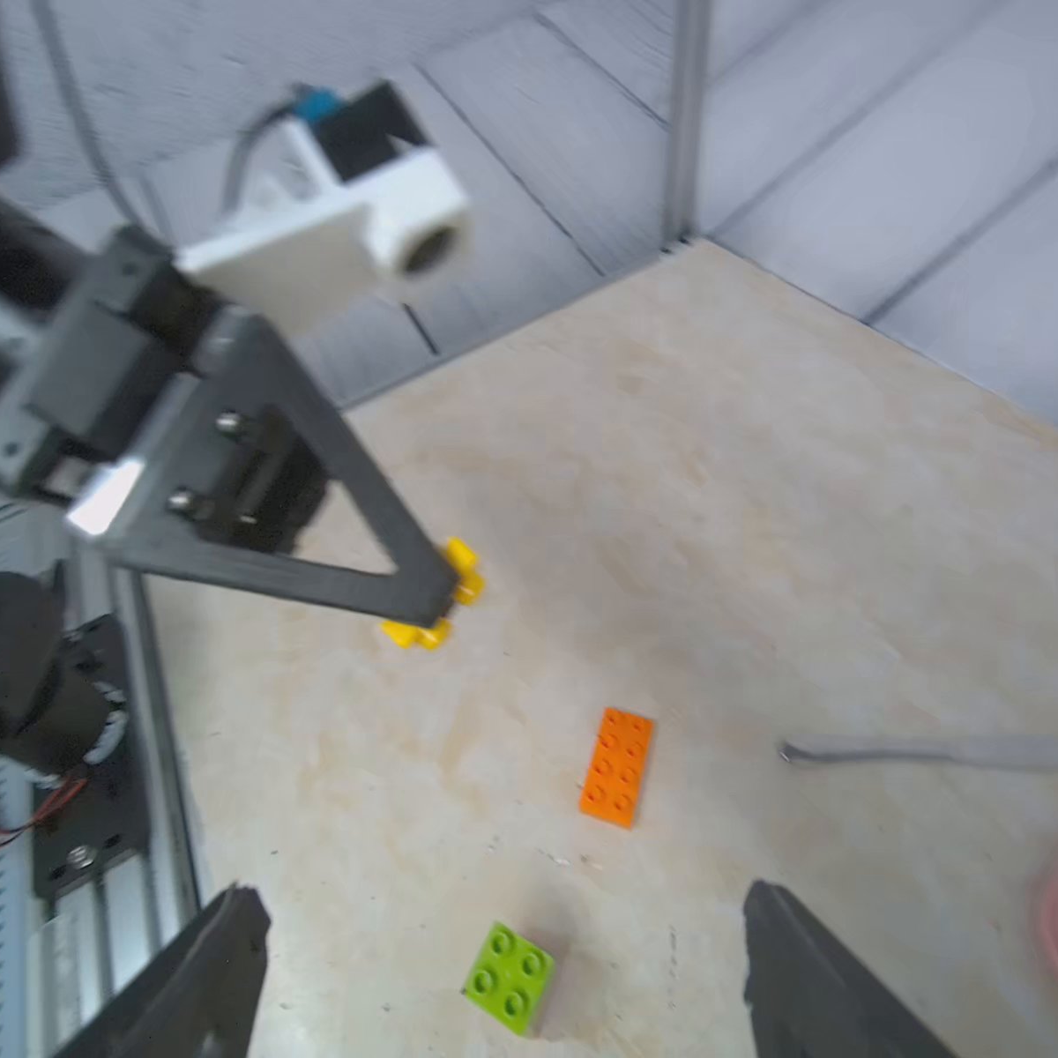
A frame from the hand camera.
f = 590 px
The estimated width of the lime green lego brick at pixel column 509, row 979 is 3.2 centimetres.
